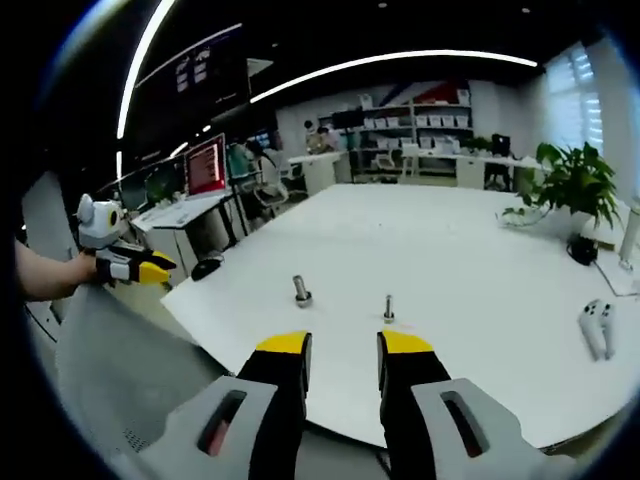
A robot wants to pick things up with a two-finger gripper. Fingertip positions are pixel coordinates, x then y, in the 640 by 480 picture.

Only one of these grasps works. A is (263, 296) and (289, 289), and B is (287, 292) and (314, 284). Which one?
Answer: B

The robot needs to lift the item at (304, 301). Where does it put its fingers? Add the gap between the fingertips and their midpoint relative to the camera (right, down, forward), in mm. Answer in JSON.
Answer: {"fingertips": [[288, 287], [314, 291]], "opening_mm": 60, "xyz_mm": [-69, 98, 405]}

